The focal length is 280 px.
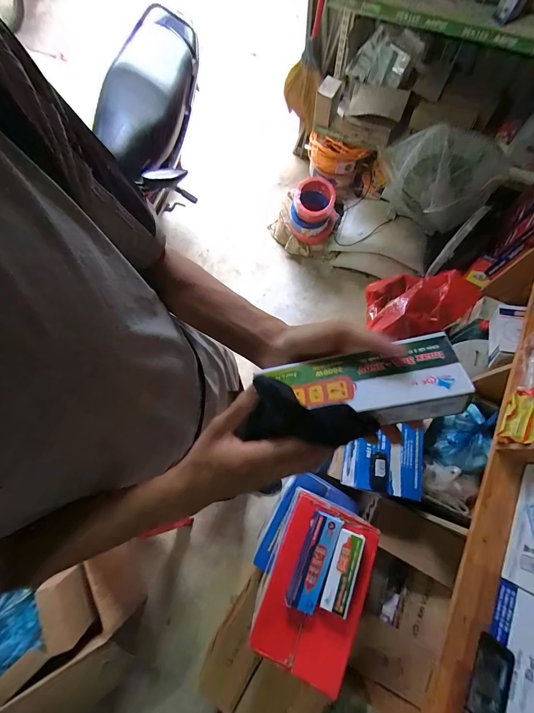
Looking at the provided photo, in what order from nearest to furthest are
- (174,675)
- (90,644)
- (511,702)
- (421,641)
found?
(511,702) → (421,641) → (90,644) → (174,675)

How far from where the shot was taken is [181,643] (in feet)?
3.705

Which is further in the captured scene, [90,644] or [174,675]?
[174,675]

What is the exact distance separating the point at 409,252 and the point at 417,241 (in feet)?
0.209

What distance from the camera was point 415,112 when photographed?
1460mm

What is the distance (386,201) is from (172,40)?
48.48 inches

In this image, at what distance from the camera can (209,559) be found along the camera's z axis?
1225 mm

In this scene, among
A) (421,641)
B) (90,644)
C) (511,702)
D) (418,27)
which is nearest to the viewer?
(511,702)

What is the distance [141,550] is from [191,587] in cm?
32.8

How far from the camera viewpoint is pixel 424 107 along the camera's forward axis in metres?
1.509

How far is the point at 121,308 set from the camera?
25.9 cm

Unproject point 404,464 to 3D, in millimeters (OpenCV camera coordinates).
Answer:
(440, 346, 883)

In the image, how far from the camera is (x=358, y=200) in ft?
5.632

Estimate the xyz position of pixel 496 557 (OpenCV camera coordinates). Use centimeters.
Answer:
(55.6, 48.7, 65.4)

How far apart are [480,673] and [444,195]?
1727 mm

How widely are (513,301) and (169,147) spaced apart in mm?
1659

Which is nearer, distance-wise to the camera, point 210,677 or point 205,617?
point 210,677

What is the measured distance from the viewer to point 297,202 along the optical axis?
1.532 metres

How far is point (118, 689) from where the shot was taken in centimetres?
103.4

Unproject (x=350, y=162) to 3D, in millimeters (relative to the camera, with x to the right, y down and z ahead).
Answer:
(475, -1085, 1641)

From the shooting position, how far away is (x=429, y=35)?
1.192 meters

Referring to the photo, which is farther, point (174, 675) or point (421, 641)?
point (174, 675)

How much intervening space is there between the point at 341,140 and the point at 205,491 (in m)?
1.913
